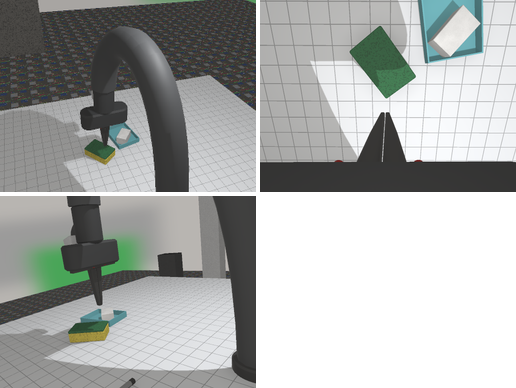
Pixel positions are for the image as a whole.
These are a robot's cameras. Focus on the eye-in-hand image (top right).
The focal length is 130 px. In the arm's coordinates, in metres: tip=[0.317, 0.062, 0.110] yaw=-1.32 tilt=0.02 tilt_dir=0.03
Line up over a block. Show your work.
Block: at (454, 32)
Where the gripper would land: (386, 96)
Error right in the picture ≈ 0.100 m
Error up in the picture ≈ 0.104 m
Picture right, in the arm's axes = (cos(yaw), sin(yaw)) = (cos(-1.32), sin(-1.32)) = (0.248, -0.969)
Picture up, in the arm's axes = (-sin(yaw), cos(yaw)) = (0.969, 0.248)
Move = error right * picture right + error up * picture up = 0.100 * (0.248, -0.969) + 0.104 * (0.969, 0.248) = (0.126, -0.071) m
Goal = tip + move = (0.317, 0.062) + (0.126, -0.071) = (0.443, -0.009) m
Distance to move = sqrt(0.126^2 + (-0.071)^2) = 0.145 m
Already lined up (within 0.02 m)? 0.145 >= 0.02, so no
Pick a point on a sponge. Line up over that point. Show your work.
Sponge: at (383, 62)
Where the gripper would land: (386, 96)
Error right in the picture ≈ -0.005 m
Error up in the picture ≈ 0.062 m
Picture right, in the arm's axes = (cos(yaw), sin(yaw)) = (cos(-1.32), sin(-1.32)) = (0.248, -0.969)
Picture up, in the arm's axes = (-sin(yaw), cos(yaw)) = (0.969, 0.248)
Move = error right * picture right + error up * picture up = -0.005 * (0.248, -0.969) + 0.062 * (0.969, 0.248) = (0.059, 0.020) m
Goal = tip + move = (0.317, 0.062) + (0.059, 0.020) = (0.376, 0.082) m
Distance to move = sqrt(0.059^2 + 0.020^2) = 0.062 m
Already lined up (within 0.02 m)? 0.062 >= 0.02, so no
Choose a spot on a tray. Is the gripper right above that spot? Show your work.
Tray: at (438, 17)
Where the gripper would land: (386, 96)
Error right in the picture ≈ 0.087 m
Error up in the picture ≈ 0.134 m
Picture right, in the arm's axes = (cos(yaw), sin(yaw)) = (cos(-1.32), sin(-1.32)) = (0.248, -0.969)
Picture up, in the arm's axes = (-sin(yaw), cos(yaw)) = (0.969, 0.248)
Move = error right * picture right + error up * picture up = 0.087 * (0.248, -0.969) + 0.134 * (0.969, 0.248) = (0.151, -0.051) m
Goal = tip + move = (0.317, 0.062) + (0.151, -0.051) = (0.468, 0.011) m
Distance to move = sqrt(0.151^2 + (-0.051)^2) = 0.159 m
Lined up (within 0.02 m)? 0.159 >= 0.02, so no
